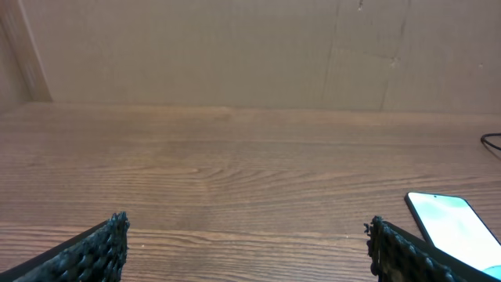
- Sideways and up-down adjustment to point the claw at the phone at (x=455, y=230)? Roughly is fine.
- right: 24 cm, then down: 15 cm
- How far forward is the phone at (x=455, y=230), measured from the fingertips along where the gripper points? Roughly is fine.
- about 15 cm
